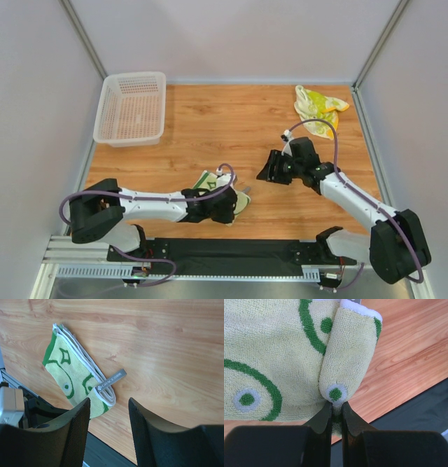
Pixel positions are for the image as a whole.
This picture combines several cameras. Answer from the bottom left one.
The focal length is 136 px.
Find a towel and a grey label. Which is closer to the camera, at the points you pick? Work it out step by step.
Towel: pixel (70, 372), depth ~ 29.4 cm
Grey label: pixel (110, 382), depth ~ 23.2 cm
Depths: 23.2 < 29.4
Closer to the camera: grey label
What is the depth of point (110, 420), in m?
0.284
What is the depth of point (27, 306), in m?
0.353
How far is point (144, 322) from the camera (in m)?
0.185
